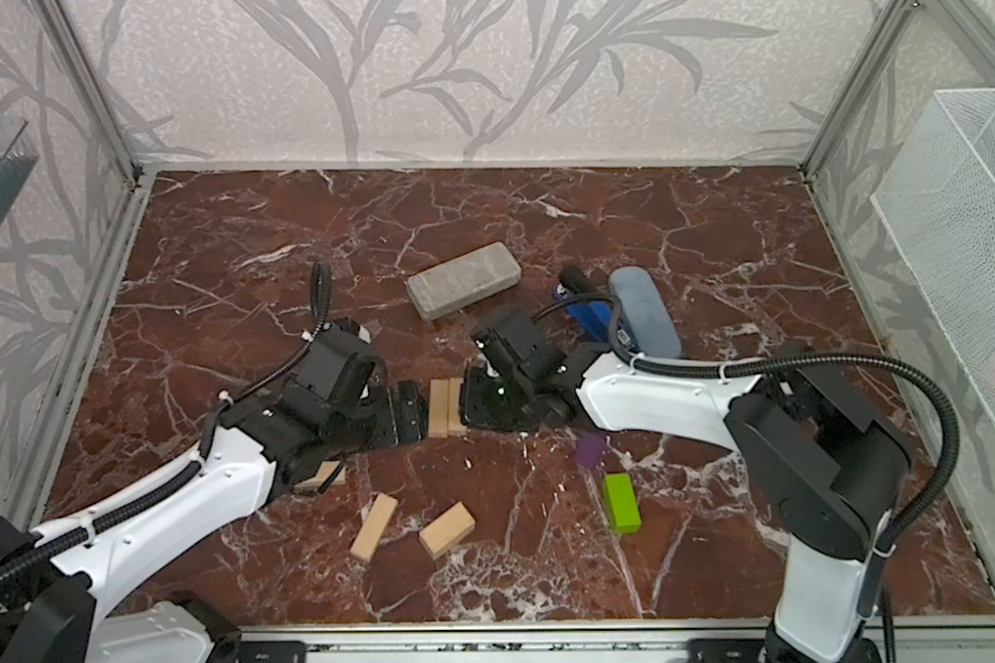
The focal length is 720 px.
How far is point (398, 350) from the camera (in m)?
1.017
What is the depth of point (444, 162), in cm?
126.9
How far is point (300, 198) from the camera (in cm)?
120.4
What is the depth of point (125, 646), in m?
0.537
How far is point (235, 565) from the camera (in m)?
0.831
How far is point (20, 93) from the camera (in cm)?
98.3
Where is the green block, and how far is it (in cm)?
(620, 490), 86.9 cm
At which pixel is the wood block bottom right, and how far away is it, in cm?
(457, 521), 83.8 cm
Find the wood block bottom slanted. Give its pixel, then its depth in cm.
(383, 507), 86.3 cm
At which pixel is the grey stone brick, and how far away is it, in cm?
(437, 291), 103.9 cm
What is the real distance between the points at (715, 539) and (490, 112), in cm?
70.9
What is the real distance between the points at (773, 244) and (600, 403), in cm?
62.7
